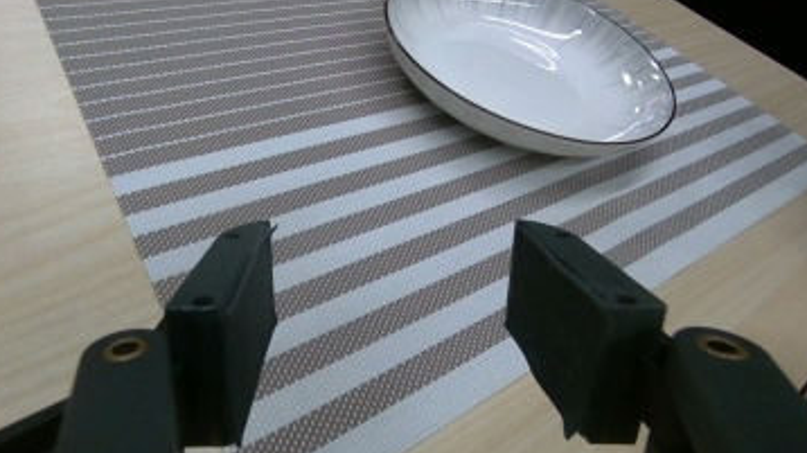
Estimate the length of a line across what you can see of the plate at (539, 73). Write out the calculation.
Physical size: about 17.4 cm
Edge pixels: (387, 15), (671, 118)
Size in pixels = sqrt((671 - 387)^2 + (118 - 15)^2) = 302 px
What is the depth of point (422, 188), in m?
0.241
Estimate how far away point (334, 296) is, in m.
0.192
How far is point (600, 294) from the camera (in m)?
0.074
